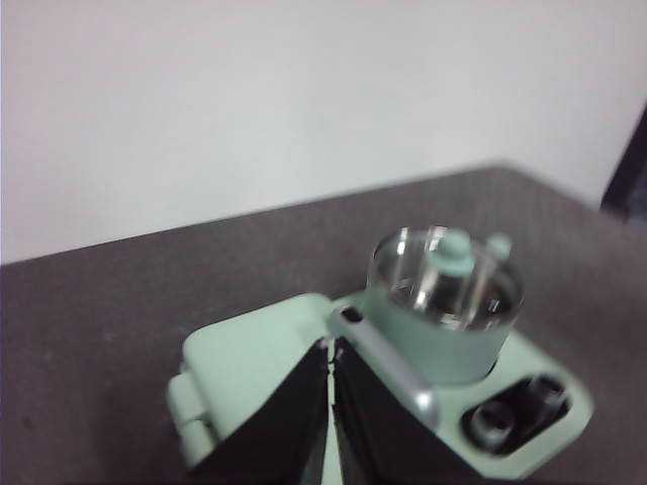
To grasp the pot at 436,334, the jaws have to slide right.
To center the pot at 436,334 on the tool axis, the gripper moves 3.7 in to the right and 6.1 in down.
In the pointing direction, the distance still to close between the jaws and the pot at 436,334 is 10.2 in.
